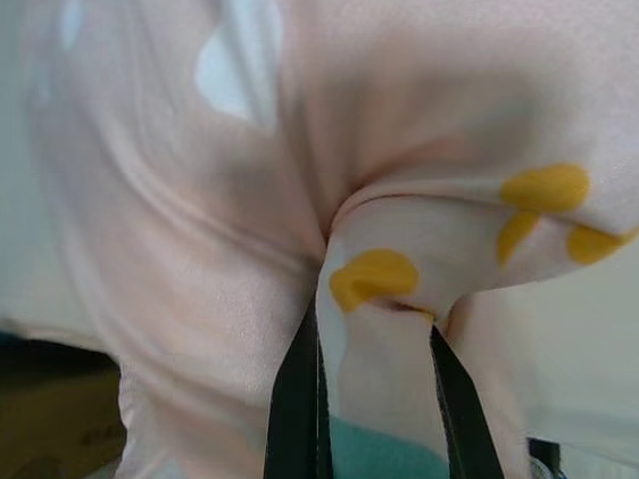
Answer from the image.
Of the surface at (403, 187) and the surface at (238, 346), which is a longer way from the camera? Answer in JSON.
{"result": "surface at (238, 346)"}
How far does the surface at (611, 112) sit from the surface at (217, 145) (cm)? Answer in JSON.
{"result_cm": 6.5}
What's the distance to the surface at (611, 112) from the camera position (cm)? Answer in JSON.
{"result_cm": 6.1}
how much further is the surface at (217, 145) than the surface at (503, 23) from the cam
Measure in cm. Answer in JSON.
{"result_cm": 2.6}
Could you check if the surface at (298, 13) is closer to the camera than 3 centimeters? Answer in JSON.
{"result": false}
Estimate the camera's range to the surface at (306, 16). Measure in cm. Answer in JSON.
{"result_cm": 7.0}
Distance from the surface at (503, 23) to the surface at (298, 13) (cm)? Answer in JSON.
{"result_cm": 3.0}
